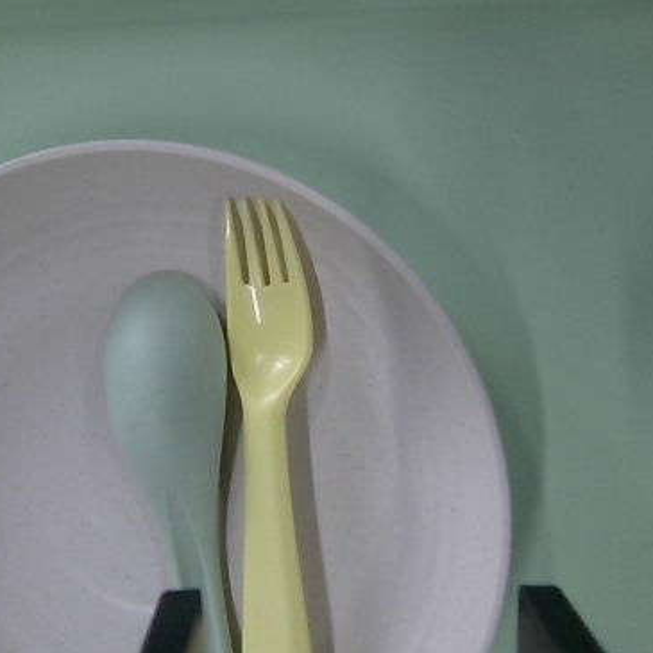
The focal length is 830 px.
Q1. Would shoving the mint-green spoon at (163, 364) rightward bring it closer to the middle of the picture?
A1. yes

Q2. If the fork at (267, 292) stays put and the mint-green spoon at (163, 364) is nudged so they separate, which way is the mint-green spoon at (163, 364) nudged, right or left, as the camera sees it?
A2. left

